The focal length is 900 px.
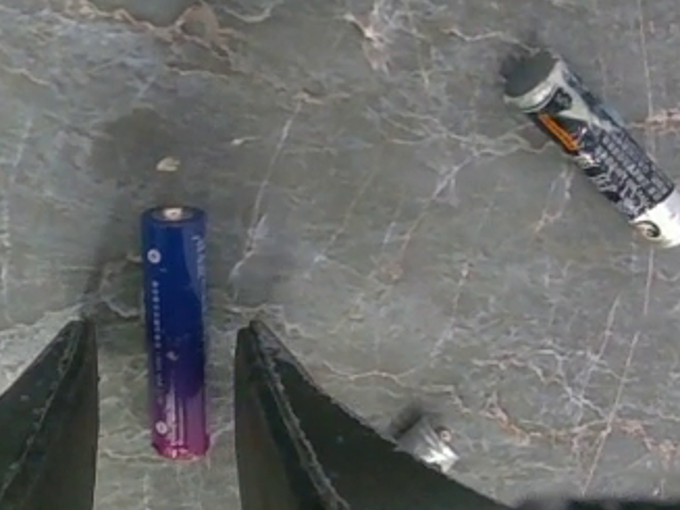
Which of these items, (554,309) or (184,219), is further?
(554,309)

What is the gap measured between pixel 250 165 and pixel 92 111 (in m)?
0.027

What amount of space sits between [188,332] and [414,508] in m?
0.073

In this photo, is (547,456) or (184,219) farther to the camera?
(547,456)

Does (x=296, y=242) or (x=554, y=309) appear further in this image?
(x=554, y=309)

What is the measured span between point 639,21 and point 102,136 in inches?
3.58

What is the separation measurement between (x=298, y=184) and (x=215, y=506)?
0.064 m

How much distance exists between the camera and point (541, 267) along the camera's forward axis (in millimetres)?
171

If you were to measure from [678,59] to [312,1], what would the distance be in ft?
0.215

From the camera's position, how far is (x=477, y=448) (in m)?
0.181

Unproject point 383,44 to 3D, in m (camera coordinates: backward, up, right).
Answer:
(-0.146, 0.034, 0.006)

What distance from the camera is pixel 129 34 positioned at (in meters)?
0.133

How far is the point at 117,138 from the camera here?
0.453ft

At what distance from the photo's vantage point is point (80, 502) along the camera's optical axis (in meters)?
0.109

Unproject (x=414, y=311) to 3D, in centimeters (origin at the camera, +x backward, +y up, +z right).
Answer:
(-16.6, -1.0, 1.2)

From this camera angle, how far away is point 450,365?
17.3 cm

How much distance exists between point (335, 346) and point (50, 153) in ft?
0.201

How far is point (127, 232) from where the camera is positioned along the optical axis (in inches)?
5.66

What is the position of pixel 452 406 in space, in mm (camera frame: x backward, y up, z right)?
(-176, -28, 20)

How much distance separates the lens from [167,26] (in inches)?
5.30

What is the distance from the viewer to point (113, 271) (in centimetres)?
14.6
